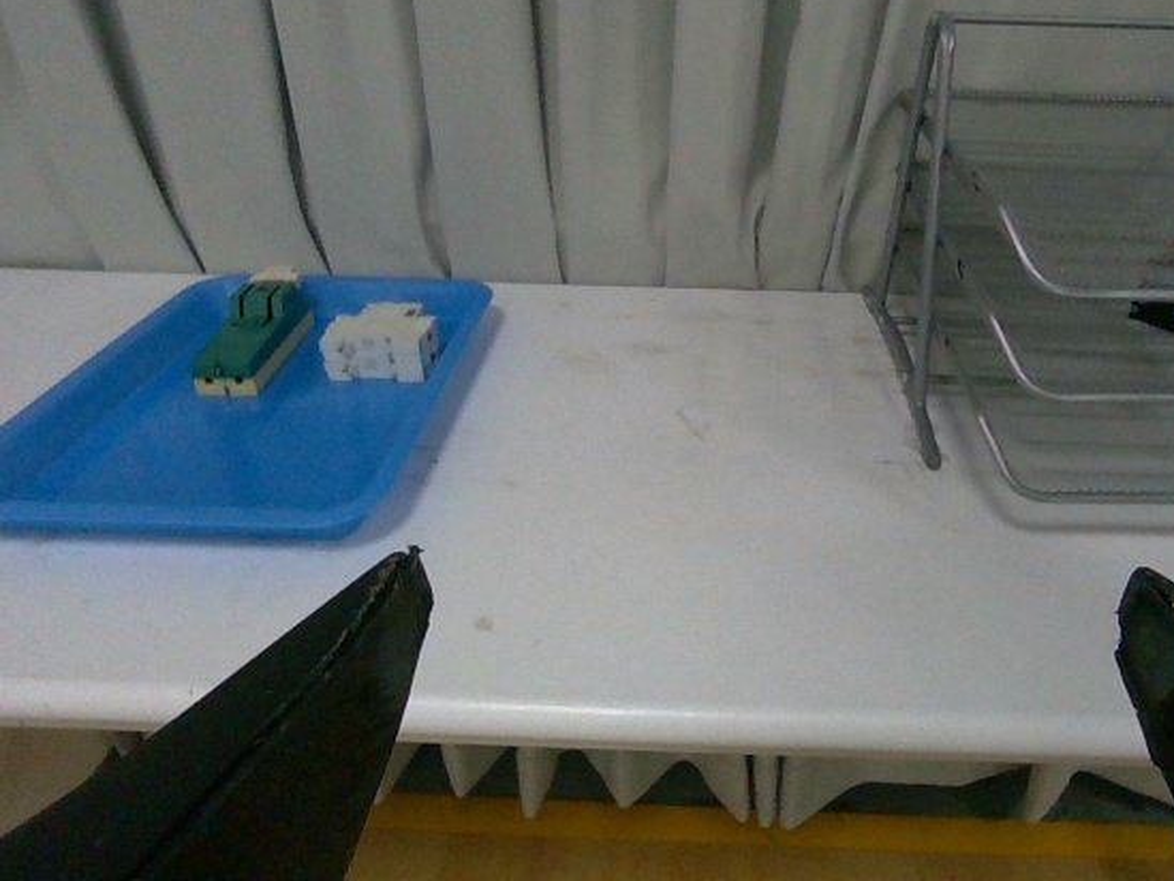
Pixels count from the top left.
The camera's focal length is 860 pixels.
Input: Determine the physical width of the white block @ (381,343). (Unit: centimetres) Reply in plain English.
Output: The true width of the white block @ (381,343) is 8.3 centimetres.
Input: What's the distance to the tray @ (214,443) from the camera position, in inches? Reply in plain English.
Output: The camera sees the tray @ (214,443) at a depth of 22.6 inches.
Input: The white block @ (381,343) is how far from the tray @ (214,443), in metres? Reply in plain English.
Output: The white block @ (381,343) lies at a distance from the tray @ (214,443) of about 0.129 metres.
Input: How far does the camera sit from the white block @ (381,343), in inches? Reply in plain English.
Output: The distance between the lens and the white block @ (381,343) is 24.6 inches.
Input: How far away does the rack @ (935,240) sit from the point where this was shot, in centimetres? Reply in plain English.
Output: Looking through the camera, the rack @ (935,240) is about 55.2 centimetres away.
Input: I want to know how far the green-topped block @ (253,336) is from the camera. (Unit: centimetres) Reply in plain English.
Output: The camera sees the green-topped block @ (253,336) at a depth of 63.9 centimetres.
